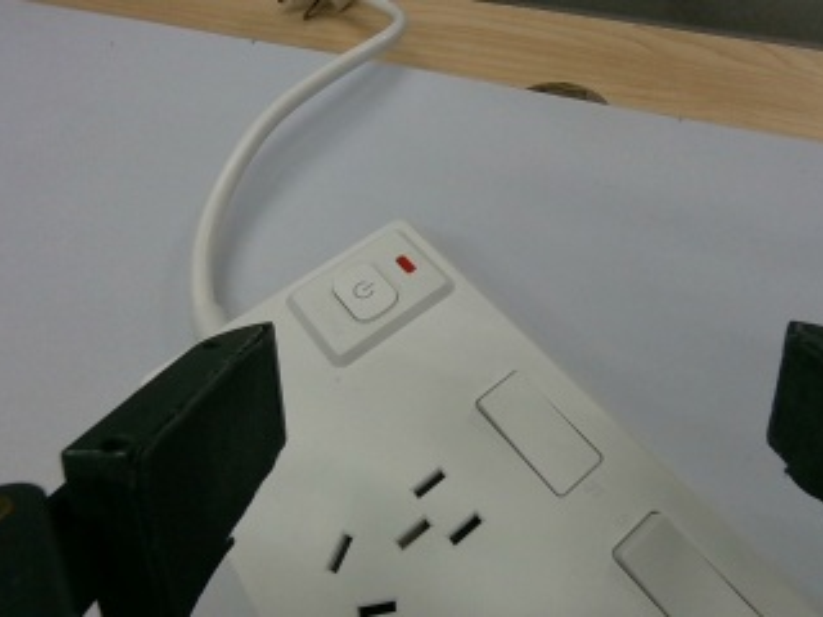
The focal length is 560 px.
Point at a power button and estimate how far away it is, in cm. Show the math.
Position in the image: (366, 294)
Endpoints: (349, 306), (379, 275)
Size in the image = √((379 - 349)² + (306 - 275)²) = 43 px
Actual size ≈ 1.2 cm
Distance = focal length · actual size / size in the image = 560 · 1.2 / 43 = 15.6 cm
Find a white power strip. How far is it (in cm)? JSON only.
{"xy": [464, 497], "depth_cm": 12.0}
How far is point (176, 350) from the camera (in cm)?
17.3
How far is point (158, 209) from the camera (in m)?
0.207
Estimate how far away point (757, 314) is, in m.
0.170
